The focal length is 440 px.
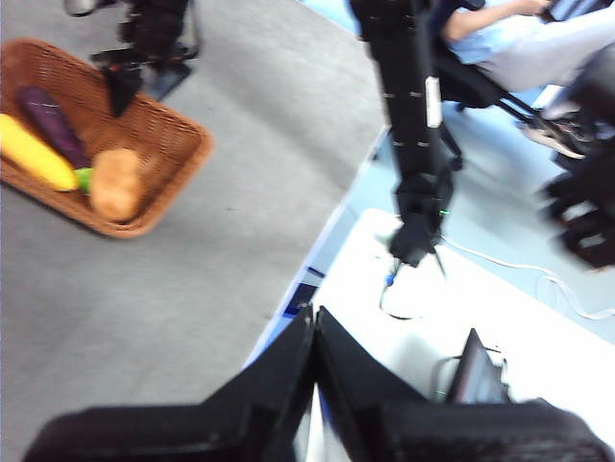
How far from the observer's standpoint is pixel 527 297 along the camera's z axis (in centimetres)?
69.7

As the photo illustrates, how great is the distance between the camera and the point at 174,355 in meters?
0.491

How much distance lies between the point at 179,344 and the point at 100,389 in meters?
0.088

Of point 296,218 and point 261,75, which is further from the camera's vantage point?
point 261,75

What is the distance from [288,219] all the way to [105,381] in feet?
0.997

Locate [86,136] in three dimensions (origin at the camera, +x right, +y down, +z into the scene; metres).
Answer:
(-0.303, -0.126, 0.581)

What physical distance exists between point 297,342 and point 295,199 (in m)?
0.553

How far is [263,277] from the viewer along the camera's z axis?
57.1cm

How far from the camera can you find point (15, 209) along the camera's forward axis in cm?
51.8

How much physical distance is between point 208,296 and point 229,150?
0.780ft

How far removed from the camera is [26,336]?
1.498ft

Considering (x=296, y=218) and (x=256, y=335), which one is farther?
(x=296, y=218)

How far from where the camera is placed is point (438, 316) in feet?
2.065

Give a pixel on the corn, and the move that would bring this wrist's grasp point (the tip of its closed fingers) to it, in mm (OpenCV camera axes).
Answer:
(36, 153), offset (-325, -118, 379)

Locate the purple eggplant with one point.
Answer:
[53, 124]

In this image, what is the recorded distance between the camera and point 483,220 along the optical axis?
179.4cm

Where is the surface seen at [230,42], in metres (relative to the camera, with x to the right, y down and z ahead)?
(-0.151, -0.336, 0.781)

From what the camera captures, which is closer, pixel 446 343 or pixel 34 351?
pixel 34 351

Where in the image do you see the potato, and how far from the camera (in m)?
[116, 184], 0.513 m

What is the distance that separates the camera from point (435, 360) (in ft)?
1.940
